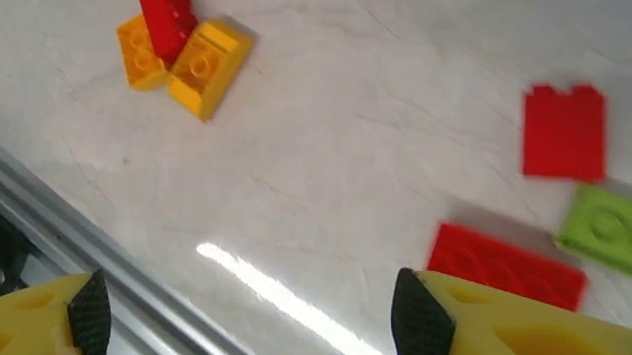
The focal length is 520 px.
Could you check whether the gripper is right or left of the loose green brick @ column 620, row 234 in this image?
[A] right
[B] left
[B]
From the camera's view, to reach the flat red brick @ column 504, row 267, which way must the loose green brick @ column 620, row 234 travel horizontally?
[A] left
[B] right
[A]
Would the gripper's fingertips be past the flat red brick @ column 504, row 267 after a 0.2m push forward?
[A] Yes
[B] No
[A]
